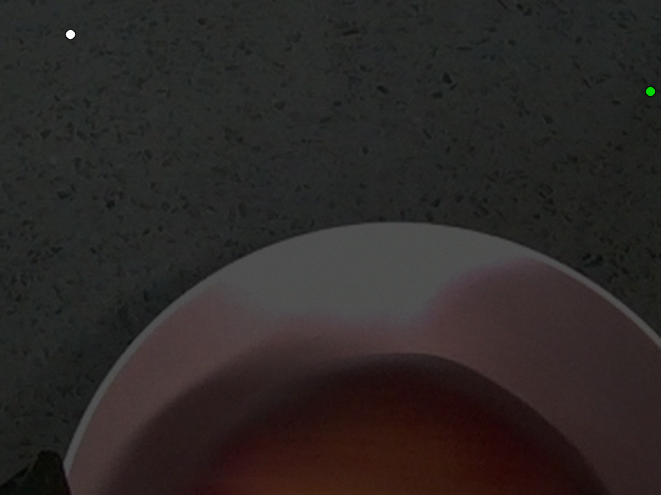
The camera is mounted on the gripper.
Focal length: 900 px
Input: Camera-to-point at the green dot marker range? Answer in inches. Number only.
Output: 9.9
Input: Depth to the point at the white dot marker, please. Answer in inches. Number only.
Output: 10.2
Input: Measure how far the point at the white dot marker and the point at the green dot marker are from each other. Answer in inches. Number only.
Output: 6.4
